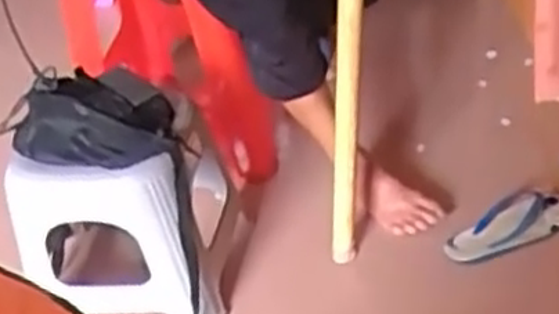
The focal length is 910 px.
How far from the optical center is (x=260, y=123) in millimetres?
1675

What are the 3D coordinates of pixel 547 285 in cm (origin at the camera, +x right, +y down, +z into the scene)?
(44.0, 21.3, 146.4)

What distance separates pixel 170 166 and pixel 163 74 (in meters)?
0.710

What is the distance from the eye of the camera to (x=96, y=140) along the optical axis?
4.346 ft

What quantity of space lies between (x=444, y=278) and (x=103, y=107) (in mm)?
624

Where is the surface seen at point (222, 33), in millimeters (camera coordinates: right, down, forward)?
(-91, -201, 1510)

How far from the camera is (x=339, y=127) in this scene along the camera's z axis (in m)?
1.556

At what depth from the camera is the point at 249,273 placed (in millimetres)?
1728

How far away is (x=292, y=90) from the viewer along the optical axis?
151.5 centimetres

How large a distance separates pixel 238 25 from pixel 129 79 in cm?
19.9

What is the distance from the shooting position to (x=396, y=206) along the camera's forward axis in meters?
1.624

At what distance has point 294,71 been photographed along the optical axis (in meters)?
1.488

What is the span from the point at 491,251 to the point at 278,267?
0.405 meters

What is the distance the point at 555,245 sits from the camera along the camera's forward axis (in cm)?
153.4

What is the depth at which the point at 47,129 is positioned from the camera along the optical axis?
134.1cm

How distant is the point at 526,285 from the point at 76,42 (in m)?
0.864

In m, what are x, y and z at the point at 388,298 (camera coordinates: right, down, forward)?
(0.186, 0.241, 1.553)
